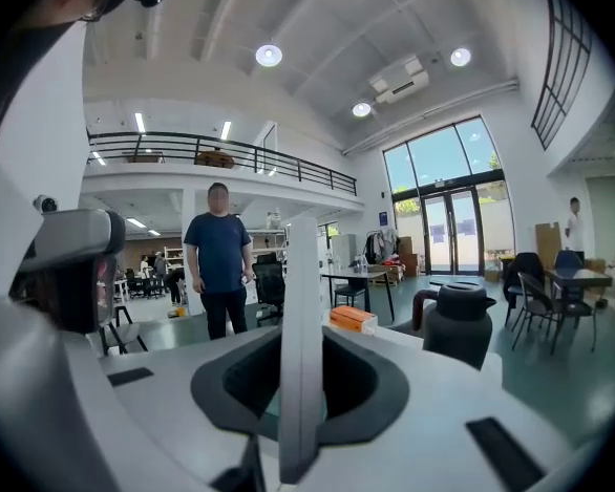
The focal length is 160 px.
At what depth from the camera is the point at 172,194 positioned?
265.4 centimetres

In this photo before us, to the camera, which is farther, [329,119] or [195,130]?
[329,119]

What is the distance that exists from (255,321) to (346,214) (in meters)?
5.195

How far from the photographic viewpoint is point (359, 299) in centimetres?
262.3

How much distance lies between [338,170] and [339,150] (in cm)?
95.1

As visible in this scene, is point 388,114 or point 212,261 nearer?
point 212,261

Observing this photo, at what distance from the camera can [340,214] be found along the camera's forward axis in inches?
245.43

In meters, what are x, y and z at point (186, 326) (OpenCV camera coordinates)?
(-1.998, 1.333, 2.039)

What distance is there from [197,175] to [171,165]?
53.4cm

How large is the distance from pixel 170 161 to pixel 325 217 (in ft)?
17.955

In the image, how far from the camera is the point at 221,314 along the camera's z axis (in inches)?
51.20

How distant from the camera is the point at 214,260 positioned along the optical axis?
49.43 inches

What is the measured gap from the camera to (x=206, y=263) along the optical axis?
1.235 metres

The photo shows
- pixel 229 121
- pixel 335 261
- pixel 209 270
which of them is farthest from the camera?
pixel 229 121

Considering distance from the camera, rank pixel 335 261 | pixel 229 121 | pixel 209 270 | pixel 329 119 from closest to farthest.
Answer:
pixel 209 270, pixel 335 261, pixel 229 121, pixel 329 119

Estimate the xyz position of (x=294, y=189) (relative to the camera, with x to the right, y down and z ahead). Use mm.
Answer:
(-334, -1472, 3967)

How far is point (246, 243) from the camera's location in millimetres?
1548

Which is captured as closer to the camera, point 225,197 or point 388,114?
point 225,197

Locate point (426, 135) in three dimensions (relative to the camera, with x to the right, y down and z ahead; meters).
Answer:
(3.650, -3.376, 3.634)

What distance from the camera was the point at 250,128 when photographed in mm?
4287

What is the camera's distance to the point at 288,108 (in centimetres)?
396.9

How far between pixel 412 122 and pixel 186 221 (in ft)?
21.124

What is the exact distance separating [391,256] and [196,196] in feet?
17.163
